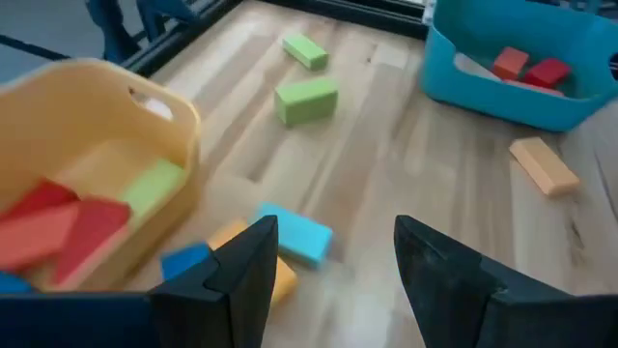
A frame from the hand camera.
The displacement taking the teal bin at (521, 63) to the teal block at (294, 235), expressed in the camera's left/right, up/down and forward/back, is 27.2 cm left, 18.4 cm down and 14.6 cm back.
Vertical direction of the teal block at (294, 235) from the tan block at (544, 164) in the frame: down
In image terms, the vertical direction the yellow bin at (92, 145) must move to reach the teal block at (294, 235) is down.
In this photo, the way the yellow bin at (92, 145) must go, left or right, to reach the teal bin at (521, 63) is right.
